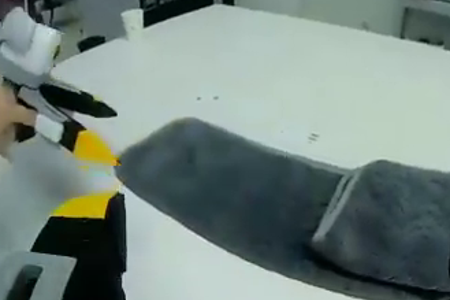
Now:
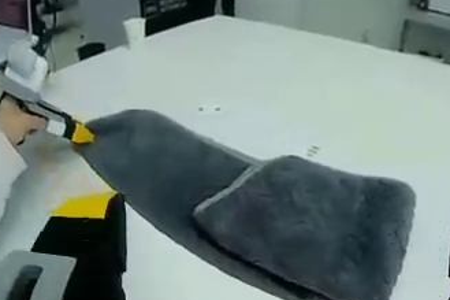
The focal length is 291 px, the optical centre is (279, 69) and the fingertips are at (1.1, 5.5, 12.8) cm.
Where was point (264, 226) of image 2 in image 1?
[279, 217]
